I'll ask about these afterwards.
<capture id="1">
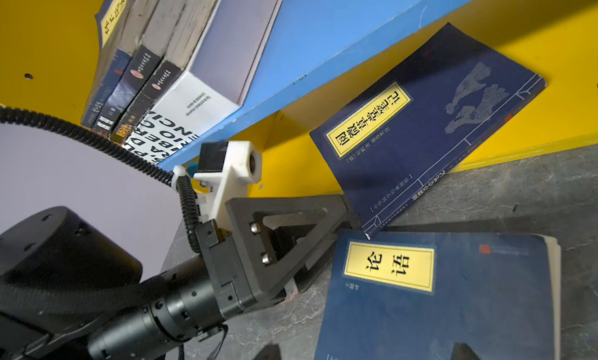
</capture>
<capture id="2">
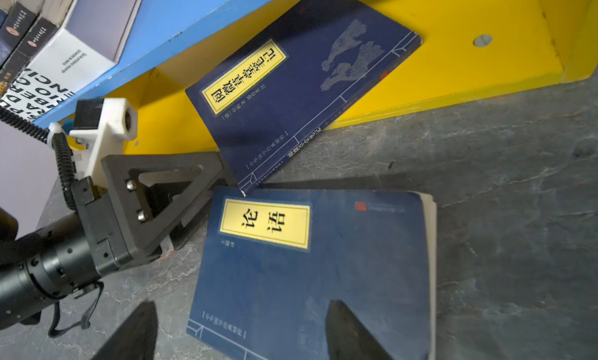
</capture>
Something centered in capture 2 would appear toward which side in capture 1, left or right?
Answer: right
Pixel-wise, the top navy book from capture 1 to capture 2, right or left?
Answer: left
